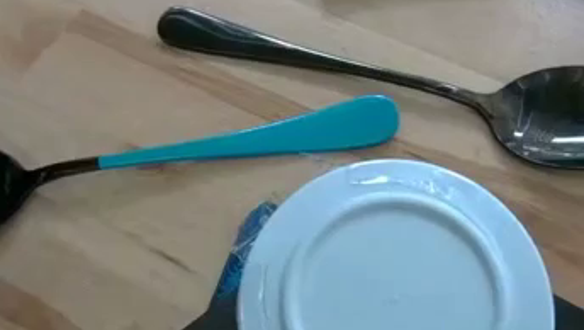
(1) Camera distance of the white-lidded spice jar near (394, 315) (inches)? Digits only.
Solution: 2.9
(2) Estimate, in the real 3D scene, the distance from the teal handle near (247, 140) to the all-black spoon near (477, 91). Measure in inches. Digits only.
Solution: 3.6
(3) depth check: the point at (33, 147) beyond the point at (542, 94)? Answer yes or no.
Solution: yes
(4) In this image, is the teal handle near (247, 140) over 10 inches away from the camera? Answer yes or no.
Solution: no
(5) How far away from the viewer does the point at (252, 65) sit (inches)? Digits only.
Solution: 9.0
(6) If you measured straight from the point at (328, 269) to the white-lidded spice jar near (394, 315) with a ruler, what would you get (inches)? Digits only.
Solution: 0.4
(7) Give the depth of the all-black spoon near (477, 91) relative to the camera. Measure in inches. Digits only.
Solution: 8.4
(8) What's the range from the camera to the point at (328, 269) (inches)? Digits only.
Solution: 3.1
